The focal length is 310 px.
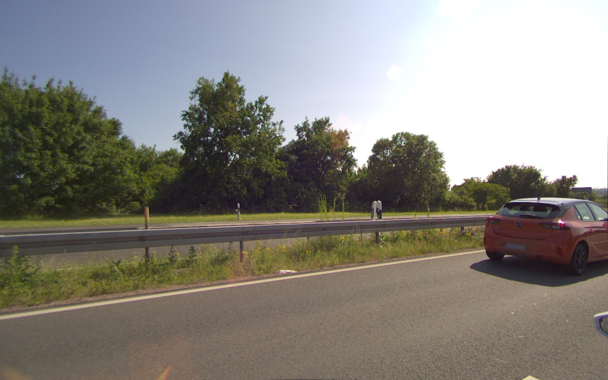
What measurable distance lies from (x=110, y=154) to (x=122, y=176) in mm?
3425

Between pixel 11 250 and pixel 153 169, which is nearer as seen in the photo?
pixel 11 250

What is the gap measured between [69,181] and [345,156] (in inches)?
993

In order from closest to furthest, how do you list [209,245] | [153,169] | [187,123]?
[209,245], [187,123], [153,169]

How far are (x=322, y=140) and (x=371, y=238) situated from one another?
84.5ft

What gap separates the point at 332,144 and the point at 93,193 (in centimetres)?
2191

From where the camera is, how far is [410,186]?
3649 cm

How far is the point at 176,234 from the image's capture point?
592 centimetres

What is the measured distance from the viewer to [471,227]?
18.3ft

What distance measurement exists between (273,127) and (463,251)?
23.7 m

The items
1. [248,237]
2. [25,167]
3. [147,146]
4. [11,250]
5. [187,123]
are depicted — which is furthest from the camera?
[147,146]

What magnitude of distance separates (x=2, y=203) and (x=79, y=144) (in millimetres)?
6170

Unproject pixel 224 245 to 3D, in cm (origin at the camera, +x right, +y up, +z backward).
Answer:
(-184, -116, -701)

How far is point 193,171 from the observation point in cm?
3091

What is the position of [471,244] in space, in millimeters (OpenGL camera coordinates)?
(2932, -899, -5532)

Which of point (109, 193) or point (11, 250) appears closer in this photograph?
point (11, 250)

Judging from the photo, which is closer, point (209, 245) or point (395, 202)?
point (209, 245)

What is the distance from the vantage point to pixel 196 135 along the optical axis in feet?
90.4

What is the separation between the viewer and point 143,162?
42.7m

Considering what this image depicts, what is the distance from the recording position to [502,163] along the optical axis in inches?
2422

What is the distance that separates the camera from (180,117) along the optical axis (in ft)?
101

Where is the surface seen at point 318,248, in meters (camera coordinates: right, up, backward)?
(0.27, -1.25, -7.26)

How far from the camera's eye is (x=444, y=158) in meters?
43.3
